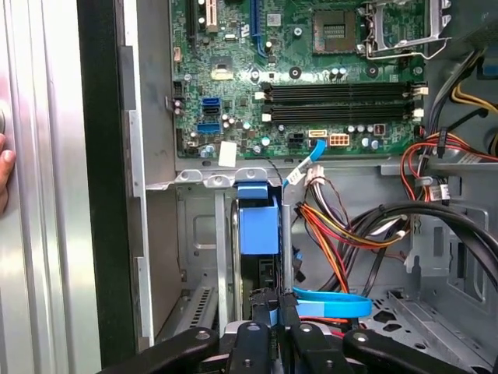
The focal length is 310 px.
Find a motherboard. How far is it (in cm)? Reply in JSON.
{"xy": [274, 77], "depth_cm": 30.3}
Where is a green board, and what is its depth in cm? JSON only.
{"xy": [281, 15], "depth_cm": 29.9}
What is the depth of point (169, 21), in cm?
30.8
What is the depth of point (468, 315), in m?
0.25
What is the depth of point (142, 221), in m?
0.16
